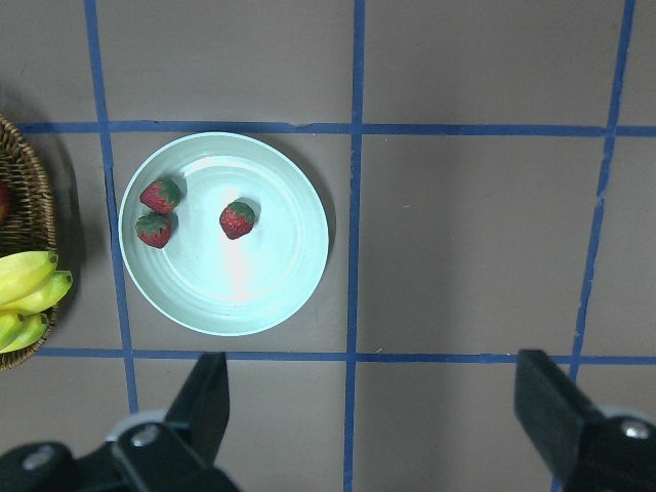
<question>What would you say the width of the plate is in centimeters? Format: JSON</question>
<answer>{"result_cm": 20}</answer>
